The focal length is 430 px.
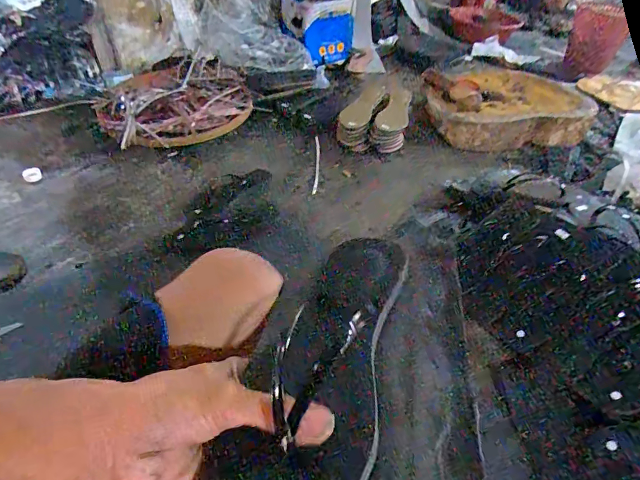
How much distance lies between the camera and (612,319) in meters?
0.701

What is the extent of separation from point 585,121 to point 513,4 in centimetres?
101.1

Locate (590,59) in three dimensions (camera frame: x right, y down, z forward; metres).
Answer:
(1.296, -0.865, 2.044)

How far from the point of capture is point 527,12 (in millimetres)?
1994

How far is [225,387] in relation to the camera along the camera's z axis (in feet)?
0.870

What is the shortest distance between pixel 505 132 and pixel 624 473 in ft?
3.262

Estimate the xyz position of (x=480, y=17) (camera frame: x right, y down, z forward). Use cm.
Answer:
(78.4, -108.8, 208.7)

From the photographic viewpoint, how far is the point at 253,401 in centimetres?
26.3

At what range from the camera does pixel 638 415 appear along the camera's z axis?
2.050 ft

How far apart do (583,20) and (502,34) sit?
14.90 inches

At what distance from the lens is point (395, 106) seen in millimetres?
1246

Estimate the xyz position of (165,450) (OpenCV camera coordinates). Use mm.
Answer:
(-90, 122, 248)

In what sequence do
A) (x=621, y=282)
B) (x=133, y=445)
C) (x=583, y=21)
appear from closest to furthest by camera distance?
(x=133, y=445), (x=621, y=282), (x=583, y=21)

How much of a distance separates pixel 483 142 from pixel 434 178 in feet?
0.598

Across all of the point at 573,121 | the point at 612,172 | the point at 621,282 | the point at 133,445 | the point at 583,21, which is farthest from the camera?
the point at 583,21

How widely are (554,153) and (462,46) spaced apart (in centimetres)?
95.0

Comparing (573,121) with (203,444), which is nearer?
(203,444)

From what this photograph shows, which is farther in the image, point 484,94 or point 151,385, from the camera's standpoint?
point 484,94

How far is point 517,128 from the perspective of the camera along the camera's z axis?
4.362ft

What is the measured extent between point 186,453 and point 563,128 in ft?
4.765

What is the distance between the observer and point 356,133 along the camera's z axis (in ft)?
4.220

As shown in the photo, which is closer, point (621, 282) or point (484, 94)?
point (621, 282)

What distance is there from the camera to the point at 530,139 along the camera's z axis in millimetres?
1354
